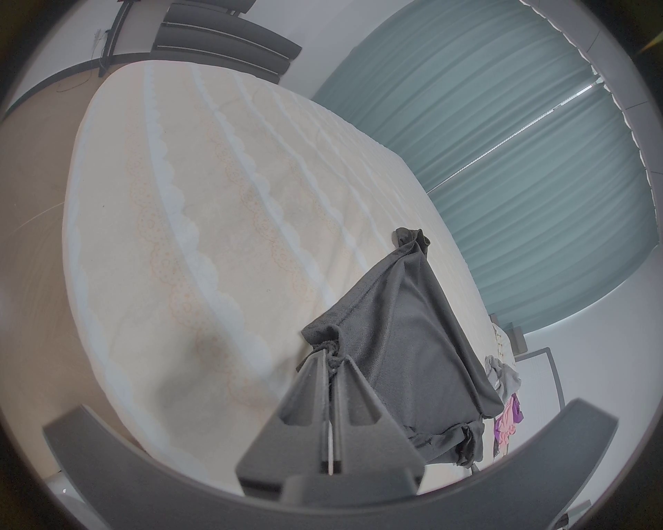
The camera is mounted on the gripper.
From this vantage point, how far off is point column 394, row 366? 16.4 centimeters.
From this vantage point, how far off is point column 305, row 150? 23.4 centimeters.
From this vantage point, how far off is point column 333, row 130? 36.7 centimeters.
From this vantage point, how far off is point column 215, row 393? 7.2 centimeters.
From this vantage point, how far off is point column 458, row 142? 105.3 centimeters.
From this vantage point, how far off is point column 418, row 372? 18.8 centimeters.
